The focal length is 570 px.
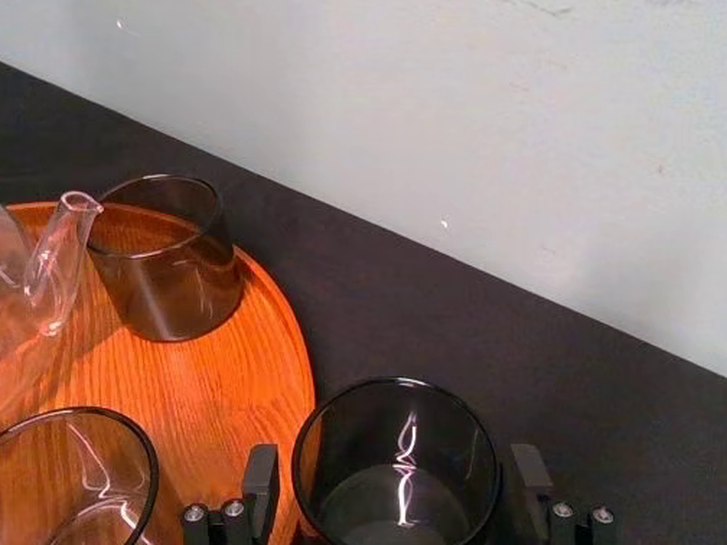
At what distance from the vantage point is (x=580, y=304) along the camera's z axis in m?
0.31

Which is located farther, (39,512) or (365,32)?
(365,32)

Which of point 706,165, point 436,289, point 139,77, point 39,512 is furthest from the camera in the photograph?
point 139,77

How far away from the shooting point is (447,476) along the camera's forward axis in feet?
0.68

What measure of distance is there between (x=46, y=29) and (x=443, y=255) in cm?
43.0

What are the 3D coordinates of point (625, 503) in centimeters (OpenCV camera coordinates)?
(10.7, 9.5, 22.5)

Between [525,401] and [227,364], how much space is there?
0.483ft

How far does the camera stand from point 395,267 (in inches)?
13.60

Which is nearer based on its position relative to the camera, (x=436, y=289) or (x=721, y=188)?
(x=721, y=188)

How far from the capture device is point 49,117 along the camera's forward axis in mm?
518

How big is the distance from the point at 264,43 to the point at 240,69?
34 millimetres

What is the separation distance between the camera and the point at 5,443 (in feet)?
0.61

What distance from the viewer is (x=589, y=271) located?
298 mm

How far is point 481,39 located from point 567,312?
0.15m

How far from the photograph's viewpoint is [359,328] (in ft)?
1.01

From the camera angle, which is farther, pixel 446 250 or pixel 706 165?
pixel 446 250

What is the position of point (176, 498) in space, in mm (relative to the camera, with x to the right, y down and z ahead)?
(-75, 90, 225)

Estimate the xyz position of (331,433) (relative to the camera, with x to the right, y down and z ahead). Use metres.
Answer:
(-0.012, 0.059, 0.206)

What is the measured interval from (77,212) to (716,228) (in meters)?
0.28

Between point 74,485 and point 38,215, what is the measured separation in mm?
231

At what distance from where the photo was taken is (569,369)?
0.28m

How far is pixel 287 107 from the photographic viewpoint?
375 mm

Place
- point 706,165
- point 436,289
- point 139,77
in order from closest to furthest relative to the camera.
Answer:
point 706,165, point 436,289, point 139,77
